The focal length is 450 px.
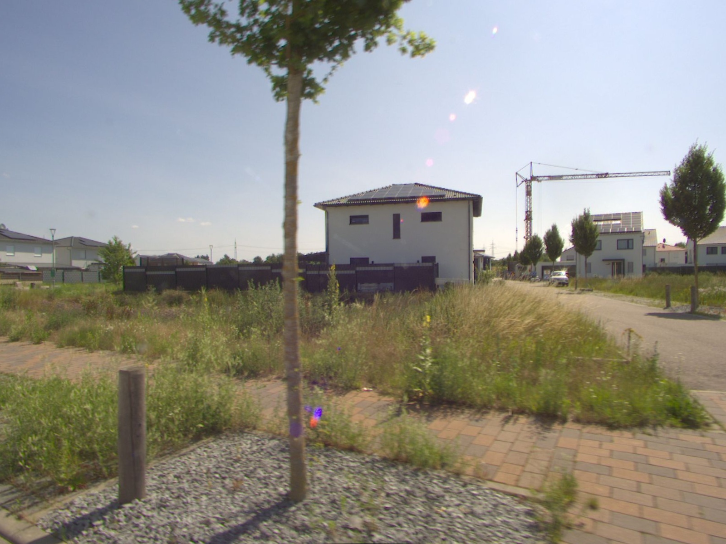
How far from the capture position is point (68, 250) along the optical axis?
231 ft

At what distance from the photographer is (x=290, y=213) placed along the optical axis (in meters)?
2.71

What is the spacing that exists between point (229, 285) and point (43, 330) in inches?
837

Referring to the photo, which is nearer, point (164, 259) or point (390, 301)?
point (390, 301)

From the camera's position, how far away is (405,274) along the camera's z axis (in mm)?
28243

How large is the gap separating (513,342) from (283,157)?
5079mm

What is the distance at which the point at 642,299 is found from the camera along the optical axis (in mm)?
23960

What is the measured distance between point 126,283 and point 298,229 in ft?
116

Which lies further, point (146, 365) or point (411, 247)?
point (411, 247)

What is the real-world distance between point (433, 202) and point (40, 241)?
5824 centimetres

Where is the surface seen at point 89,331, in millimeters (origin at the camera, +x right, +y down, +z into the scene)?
(-5884, 1235, 9614)

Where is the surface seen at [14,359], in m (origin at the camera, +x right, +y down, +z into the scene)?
(-6.14, 1.48, 7.88)

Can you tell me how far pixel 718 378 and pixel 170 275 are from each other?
32.7 meters

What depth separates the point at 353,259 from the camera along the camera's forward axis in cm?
3285

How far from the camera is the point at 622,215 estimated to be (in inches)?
2447

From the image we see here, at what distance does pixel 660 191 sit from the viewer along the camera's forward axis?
1704cm

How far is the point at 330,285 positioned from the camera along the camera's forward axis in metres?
9.30

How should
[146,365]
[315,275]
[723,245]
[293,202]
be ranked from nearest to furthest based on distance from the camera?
[293,202]
[146,365]
[315,275]
[723,245]

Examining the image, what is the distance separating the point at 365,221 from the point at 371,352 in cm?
2683

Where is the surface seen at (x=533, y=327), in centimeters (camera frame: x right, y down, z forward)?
(279, 88, 727)

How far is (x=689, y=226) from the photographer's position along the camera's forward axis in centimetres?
1650

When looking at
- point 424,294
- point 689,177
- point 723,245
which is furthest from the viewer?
point 723,245
